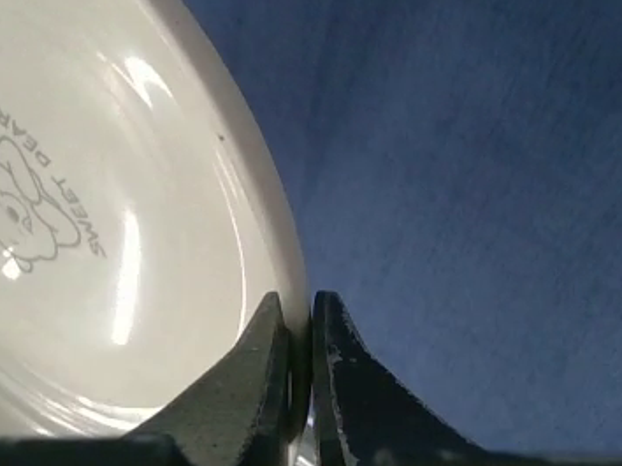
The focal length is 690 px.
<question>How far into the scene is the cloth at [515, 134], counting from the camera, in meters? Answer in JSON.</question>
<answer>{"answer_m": 0.241}</answer>
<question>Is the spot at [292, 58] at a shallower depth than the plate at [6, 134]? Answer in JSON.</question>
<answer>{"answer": false}</answer>
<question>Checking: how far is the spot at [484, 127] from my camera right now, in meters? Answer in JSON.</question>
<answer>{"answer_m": 0.246}</answer>
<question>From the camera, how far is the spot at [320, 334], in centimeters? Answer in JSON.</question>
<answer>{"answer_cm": 11.7}</answer>
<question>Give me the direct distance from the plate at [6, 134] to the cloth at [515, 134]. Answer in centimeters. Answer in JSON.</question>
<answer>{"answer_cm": 16.4}</answer>
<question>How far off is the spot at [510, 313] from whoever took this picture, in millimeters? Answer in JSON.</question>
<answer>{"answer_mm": 277}</answer>
